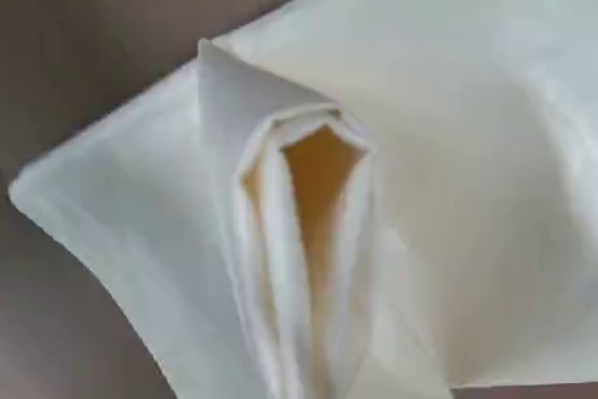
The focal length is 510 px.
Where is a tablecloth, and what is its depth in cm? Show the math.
Pixel: (515, 219)
Endpoints: (281, 7), (493, 387)
Size in the image = sqrt((493 - 281)^2 + (387 - 7)^2) = 435 px
Actual size ≈ 24.7 cm
Distance = focal length * actual size / size in the image = 510 * 24.7 / 435 = 29.0 cm
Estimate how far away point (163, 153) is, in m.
0.31
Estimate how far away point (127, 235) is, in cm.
34.8
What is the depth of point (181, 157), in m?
0.31
